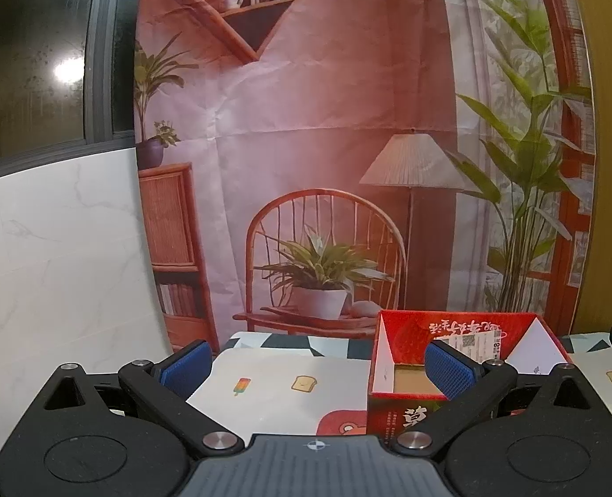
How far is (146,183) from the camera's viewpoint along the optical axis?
86.1cm

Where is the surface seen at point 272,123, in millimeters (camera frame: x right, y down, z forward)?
(-79, -296, 740)

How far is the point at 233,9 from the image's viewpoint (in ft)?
2.198

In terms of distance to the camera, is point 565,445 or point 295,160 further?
point 295,160

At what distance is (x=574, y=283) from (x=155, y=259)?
1184mm

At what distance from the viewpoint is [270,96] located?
0.722 m

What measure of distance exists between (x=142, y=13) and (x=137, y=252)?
80.0cm

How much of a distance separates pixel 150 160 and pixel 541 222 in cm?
103.7

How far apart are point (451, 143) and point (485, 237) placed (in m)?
0.234

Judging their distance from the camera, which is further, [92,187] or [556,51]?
[92,187]

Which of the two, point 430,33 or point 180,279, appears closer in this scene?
point 430,33

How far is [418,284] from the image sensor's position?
772 mm

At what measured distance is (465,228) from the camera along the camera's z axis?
704 millimetres

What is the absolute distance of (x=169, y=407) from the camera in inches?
2.76

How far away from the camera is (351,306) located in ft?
2.711

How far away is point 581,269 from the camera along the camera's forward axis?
635mm

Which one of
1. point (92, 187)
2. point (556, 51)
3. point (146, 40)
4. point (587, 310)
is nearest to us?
point (556, 51)

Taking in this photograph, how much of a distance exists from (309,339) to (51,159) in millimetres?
991

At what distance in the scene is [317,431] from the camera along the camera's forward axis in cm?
45.0

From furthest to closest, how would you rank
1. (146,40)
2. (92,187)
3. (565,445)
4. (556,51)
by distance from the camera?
1. (92,187)
2. (146,40)
3. (556,51)
4. (565,445)

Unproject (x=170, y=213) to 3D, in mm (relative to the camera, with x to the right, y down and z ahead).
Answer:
(-377, -100, 866)

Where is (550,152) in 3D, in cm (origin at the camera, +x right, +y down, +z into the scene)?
(56.6, -23.3, 59.3)

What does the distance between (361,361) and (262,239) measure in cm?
38.8
